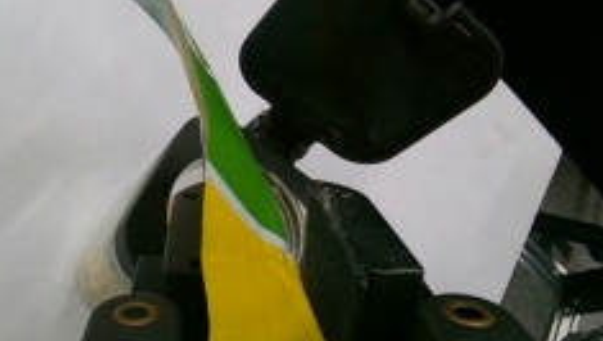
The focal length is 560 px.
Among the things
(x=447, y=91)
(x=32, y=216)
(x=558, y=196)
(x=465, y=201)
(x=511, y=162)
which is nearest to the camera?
(x=447, y=91)

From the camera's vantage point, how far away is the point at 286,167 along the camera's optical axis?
228 mm

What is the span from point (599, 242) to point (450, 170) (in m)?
1.201

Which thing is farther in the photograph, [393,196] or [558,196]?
[558,196]

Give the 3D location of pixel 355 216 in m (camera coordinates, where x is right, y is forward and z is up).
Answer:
(0.009, 0.097, -0.008)

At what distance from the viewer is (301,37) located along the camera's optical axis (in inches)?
7.93

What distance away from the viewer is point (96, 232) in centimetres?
25.5

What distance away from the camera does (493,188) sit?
0.430 meters

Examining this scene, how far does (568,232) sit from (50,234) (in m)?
1.455

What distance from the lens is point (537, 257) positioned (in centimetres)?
157.0

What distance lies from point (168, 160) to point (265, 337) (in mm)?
135

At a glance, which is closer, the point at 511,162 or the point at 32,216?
the point at 32,216

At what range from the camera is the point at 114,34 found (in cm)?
29.9

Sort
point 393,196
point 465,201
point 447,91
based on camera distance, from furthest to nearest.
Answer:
point 465,201 > point 393,196 > point 447,91

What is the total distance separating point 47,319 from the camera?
22.9 centimetres

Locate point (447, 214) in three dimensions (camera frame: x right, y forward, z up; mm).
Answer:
(97, 395, -30)

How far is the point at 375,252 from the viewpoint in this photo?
0.085 m

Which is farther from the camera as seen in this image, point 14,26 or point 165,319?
point 14,26

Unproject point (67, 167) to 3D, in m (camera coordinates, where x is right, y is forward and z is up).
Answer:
(-0.113, 0.258, 0.002)

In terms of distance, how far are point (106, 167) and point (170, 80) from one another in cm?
6.7

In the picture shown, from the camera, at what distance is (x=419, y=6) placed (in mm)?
187

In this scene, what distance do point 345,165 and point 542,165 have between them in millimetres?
196

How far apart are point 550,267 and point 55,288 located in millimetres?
1563
